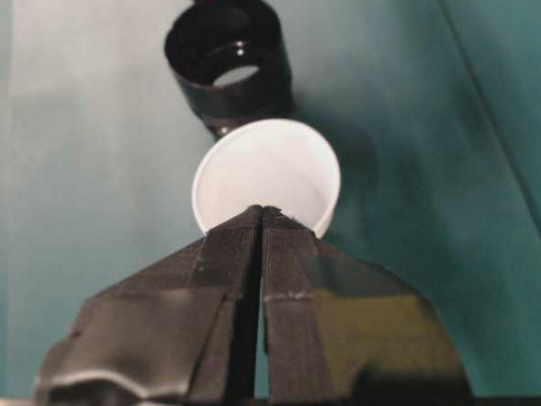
**Ranking the surface at (1, 48) and the surface at (423, 15) by distance from the camera, which comes out farther?**
the surface at (1, 48)

**Report the depth value at the surface at (320, 93). Roughly is fine.**
roughly 407 mm

**From the viewpoint of this shot, is the surface at (442, 173) under 670 mm away?**
yes

**From the camera, how far is the surface at (133, 107)? Roughly is fine.**
roughly 436 mm

**How far is the surface at (343, 155) from me, looking through this camera? Roughly is fine.**
roughly 381 mm

**How far away from the viewer does the surface at (30, 123) sit? Roughly is fine.**
roughly 451 mm

